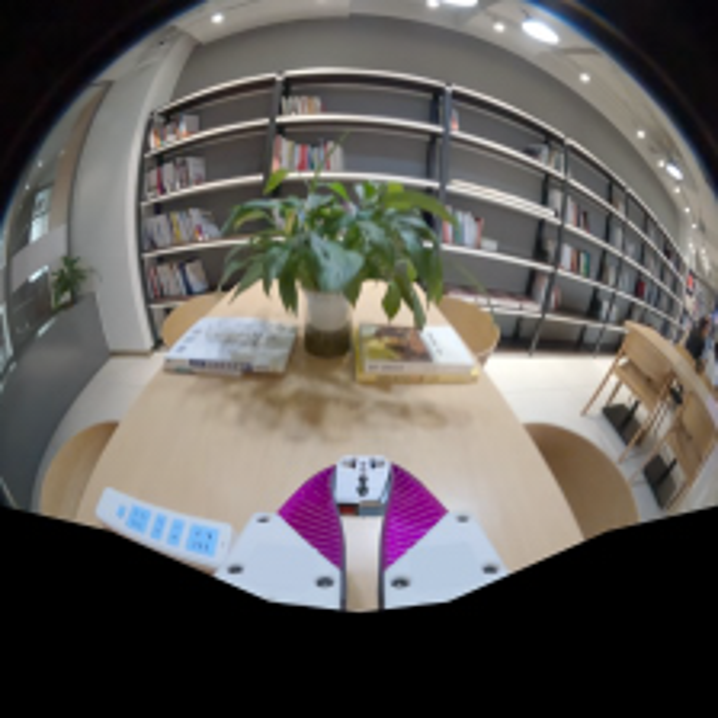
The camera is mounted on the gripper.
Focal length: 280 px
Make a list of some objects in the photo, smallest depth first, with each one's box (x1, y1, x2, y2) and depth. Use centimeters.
- white power strip: [215, 513, 346, 609]; 6.9 cm
- white power strip: [381, 513, 506, 609]; 7.0 cm
- wooden table: [77, 288, 580, 609]; 33.2 cm
- book: [163, 317, 298, 375]; 49.9 cm
- book: [356, 324, 478, 381]; 50.3 cm
- wooden chair: [163, 292, 224, 349]; 78.7 cm
- wooden chair: [439, 298, 500, 365]; 90.2 cm
- book: [183, 260, 208, 295]; 174.8 cm

